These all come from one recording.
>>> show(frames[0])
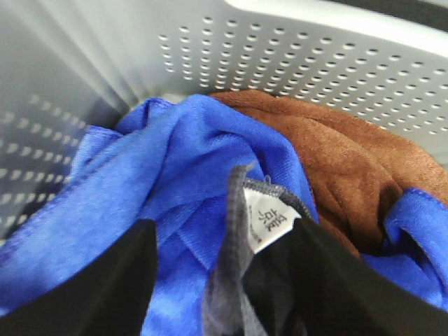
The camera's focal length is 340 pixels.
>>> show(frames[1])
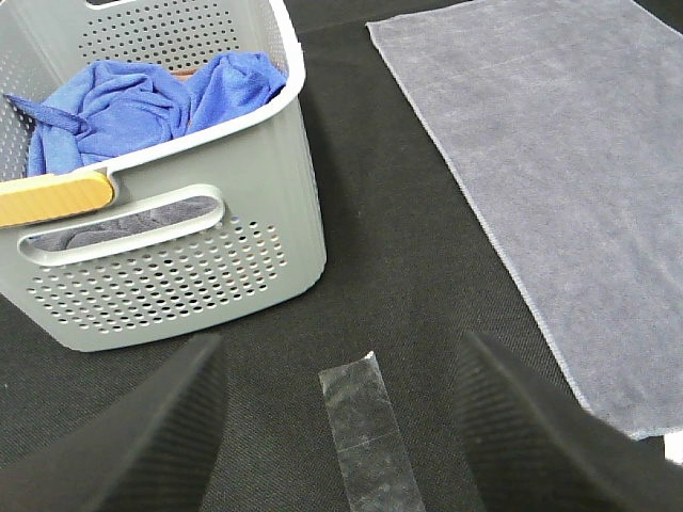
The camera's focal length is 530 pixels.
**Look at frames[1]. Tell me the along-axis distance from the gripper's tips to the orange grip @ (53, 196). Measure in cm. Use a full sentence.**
Along where the gripper points, the separation between its tips and the orange grip @ (53, 196) is 17 cm.

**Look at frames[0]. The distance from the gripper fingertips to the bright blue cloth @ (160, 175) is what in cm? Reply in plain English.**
Distance from the fingertips to the bright blue cloth @ (160, 175): 6 cm.

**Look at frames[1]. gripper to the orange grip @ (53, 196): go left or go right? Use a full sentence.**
Measured against the claw, the orange grip @ (53, 196) lies left.

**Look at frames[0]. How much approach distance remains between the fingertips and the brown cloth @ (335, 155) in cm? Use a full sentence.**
The axial distance from the jaws to the brown cloth @ (335, 155) is 10 cm.

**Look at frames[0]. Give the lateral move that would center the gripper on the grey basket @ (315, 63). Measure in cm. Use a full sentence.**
To be in line with the grey basket @ (315, 63), the fingertips should slide 5 cm right.

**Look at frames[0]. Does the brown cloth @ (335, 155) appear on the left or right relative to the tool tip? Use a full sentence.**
The side of the gripper that the brown cloth @ (335, 155) is on is the right.

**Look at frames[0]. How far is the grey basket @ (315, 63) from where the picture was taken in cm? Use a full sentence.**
The depth of the grey basket @ (315, 63) is 17 cm.

